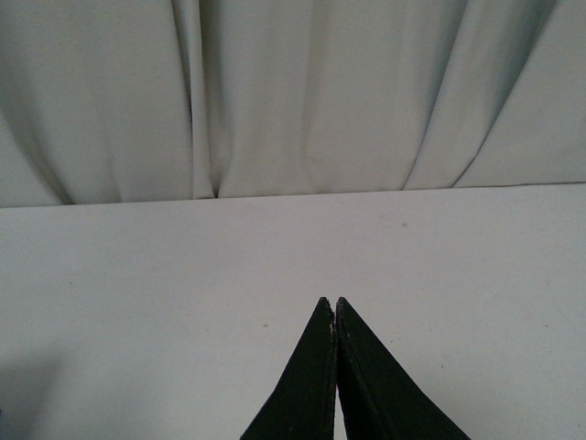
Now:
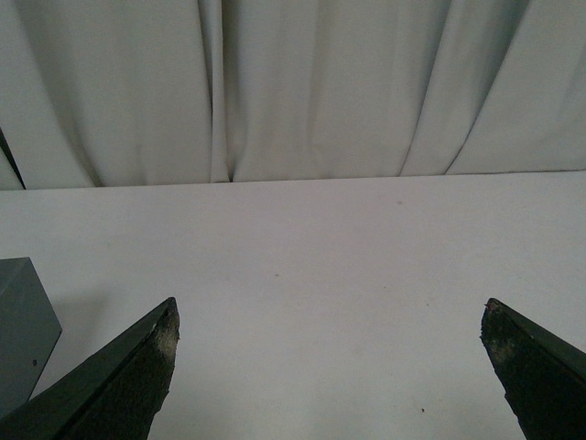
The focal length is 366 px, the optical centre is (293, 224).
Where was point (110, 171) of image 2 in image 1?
[78, 187]
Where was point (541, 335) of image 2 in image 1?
on the gripper
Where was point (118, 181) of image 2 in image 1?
[88, 198]
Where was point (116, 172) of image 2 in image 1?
[85, 188]
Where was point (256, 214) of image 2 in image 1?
[243, 240]
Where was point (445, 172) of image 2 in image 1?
[453, 185]
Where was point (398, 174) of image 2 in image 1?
[402, 188]
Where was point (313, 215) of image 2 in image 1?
[308, 242]
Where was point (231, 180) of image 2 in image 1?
[216, 195]
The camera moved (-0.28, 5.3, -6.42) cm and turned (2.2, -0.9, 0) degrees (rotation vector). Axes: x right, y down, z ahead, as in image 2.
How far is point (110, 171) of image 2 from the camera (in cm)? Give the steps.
Match in image 1: (78, 187)
Lens distortion: small
With the camera's turn undone = (78, 187) rotated by (-2.2, 0.9, 0) degrees = (86, 201)
Shift in y = 201 - 171 = 30 px
Pixels from centre = 201 - 224 = -23 px
Depth = (focal length * move down - pixels from centre * move ahead) / shift = (366 * 5.3 - (-23) * (-6.42)) / 30 = (1939.8 - 147.66) / 30 = 1792.14 / 30 = 59.7 cm
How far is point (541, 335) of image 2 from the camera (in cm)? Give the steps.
Match in image 1: it moves with the camera, so can't triangulate
Depth by eye ≈ 8.2 cm
